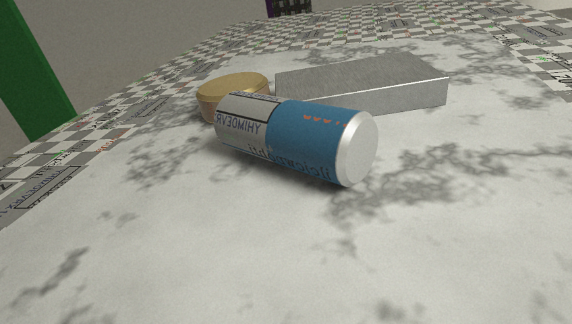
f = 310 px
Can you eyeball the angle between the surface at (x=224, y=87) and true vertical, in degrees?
~90°
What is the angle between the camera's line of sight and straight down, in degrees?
~58°
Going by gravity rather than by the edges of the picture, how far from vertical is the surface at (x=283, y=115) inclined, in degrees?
~61°
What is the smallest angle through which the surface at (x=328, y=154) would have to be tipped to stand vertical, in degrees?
~20°
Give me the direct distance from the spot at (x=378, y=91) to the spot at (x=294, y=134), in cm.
~12.5 centimetres
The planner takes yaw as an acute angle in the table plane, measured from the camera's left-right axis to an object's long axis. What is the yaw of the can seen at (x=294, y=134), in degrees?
~40°
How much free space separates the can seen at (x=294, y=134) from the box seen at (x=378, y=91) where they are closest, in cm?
~0.9 centimetres
